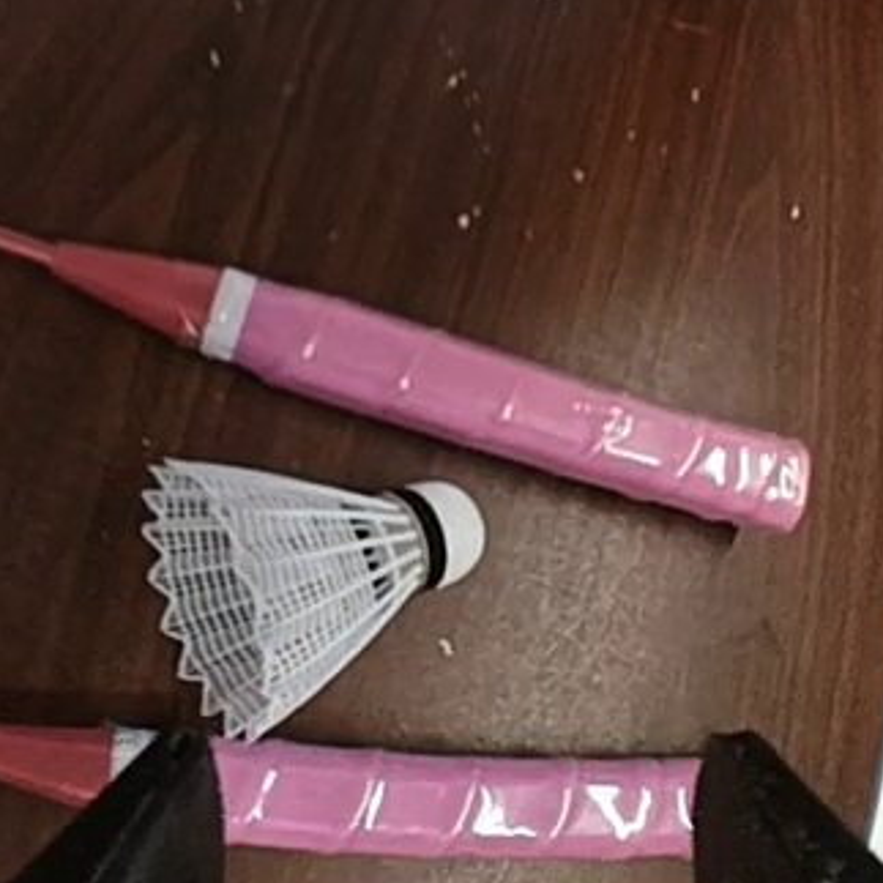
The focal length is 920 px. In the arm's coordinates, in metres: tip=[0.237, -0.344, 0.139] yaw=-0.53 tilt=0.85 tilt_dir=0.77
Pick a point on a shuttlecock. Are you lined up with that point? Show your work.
Shuttlecock: pixel (282, 572)
Spot straight below the gripper: (305, 713)
Gap right in the image ≈ -0.012 m
Gap up in the image ≈ 0.031 m
Image right, in the arm's axes = (cos(yaw), sin(yaw)) = (cos(-0.53), sin(-0.53)) = (0.863, -0.506)
Image up, in the arm's axes = (-sin(yaw), cos(yaw)) = (0.506, 0.863)
Move = gap right * image right + gap up * image up = -0.012 * (0.863, -0.506) + 0.031 * (0.506, 0.863) = (0.005, 0.033) m
Target = tip + move = (0.237, -0.344) + (0.005, 0.033) = (0.242, -0.311) m
Distance to move = sqrt(0.005^2 + 0.033^2) = 0.033 m
Lined up (within 0.02 m)? 0.033 >= 0.02, so no
